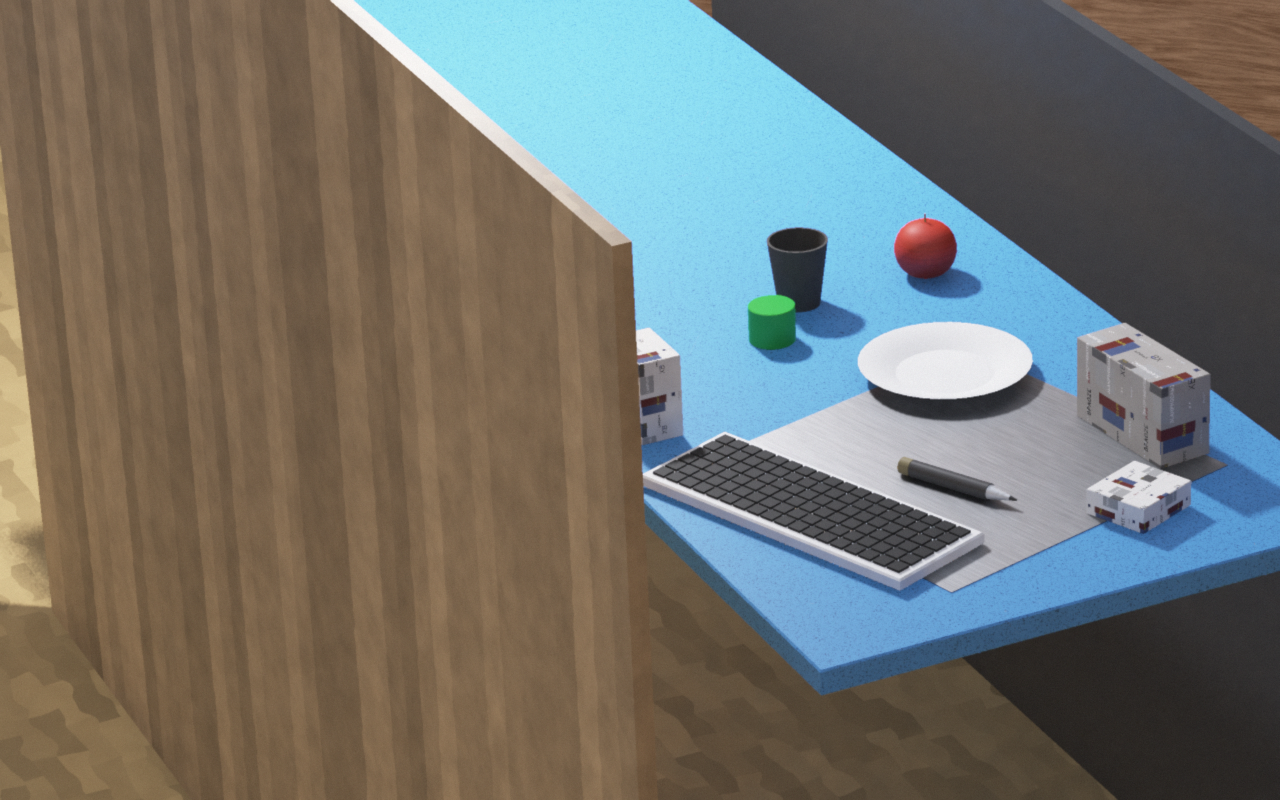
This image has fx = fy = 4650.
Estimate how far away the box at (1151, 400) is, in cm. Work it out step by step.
Physical size ≈ 16.8 cm
Edge pixels: (1077, 356), (1209, 436)
Size in the image = √((1209 - 1077)² + (436 - 356)²) = 154 px
Depth = focal length · physical size / size in the image = 4650 · 16.8 / 154 = 507.3 cm
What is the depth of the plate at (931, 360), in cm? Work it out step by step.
Physical size ≈ 18.7 cm
Edge pixels: (858, 360), (1031, 360)
Size in the image = 1031 - 858 = 173 px
Depth = focal length · physical size / size in the image = 4650 · 18.7 / 173 = 502.6 cm
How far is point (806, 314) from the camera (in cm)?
520.0
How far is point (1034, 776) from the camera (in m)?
5.94
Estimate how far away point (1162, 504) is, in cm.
471.2
